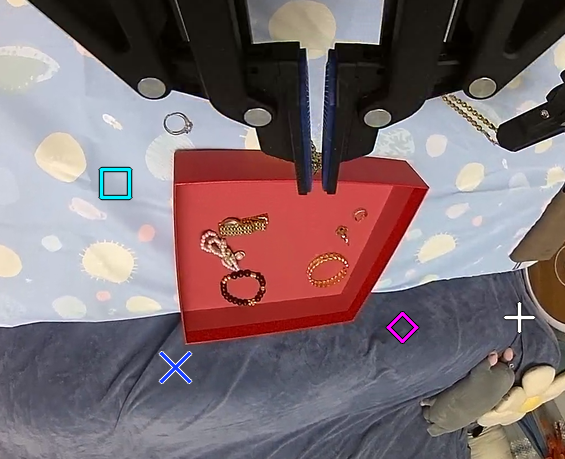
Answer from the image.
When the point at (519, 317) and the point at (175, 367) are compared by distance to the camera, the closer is the point at (175, 367).
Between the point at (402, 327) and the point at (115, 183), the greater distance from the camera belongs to the point at (402, 327).
